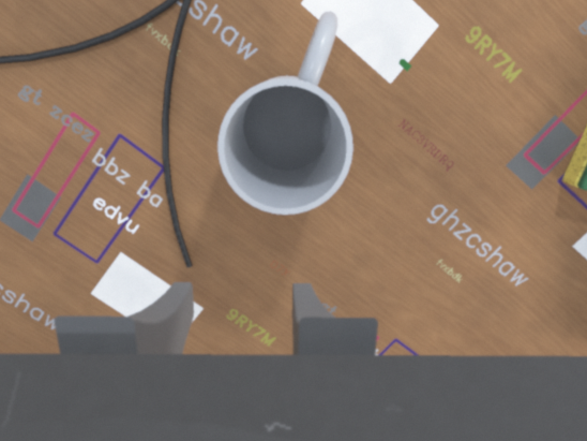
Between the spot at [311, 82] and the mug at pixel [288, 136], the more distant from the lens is the mug at pixel [288, 136].
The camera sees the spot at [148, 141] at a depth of 32 centimeters.
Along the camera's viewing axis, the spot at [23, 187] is 33 centimeters out.
